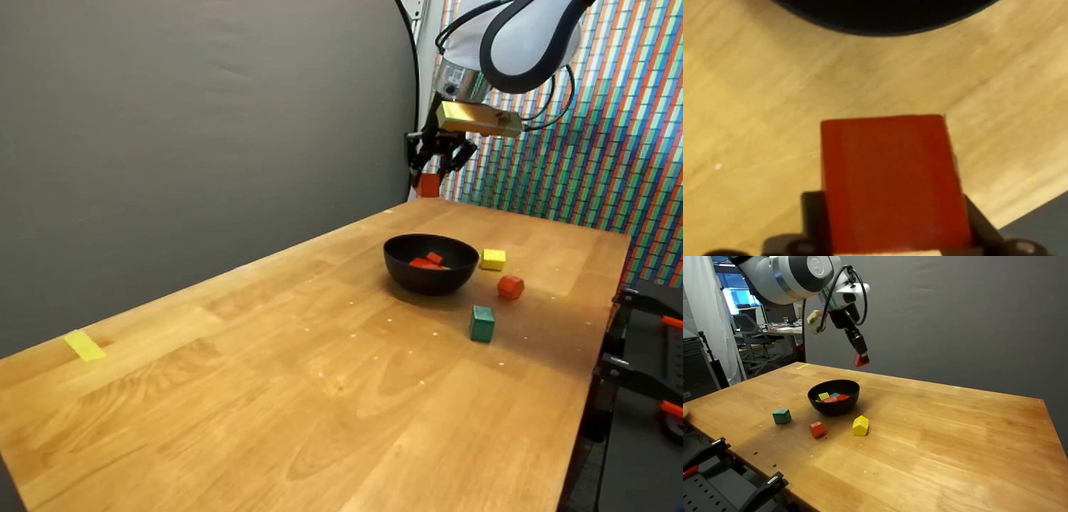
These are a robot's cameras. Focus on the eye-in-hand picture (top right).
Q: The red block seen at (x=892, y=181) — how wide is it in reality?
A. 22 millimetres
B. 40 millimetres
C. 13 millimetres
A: B
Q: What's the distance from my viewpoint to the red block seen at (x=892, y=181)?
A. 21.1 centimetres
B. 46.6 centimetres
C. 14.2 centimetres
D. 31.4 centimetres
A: C
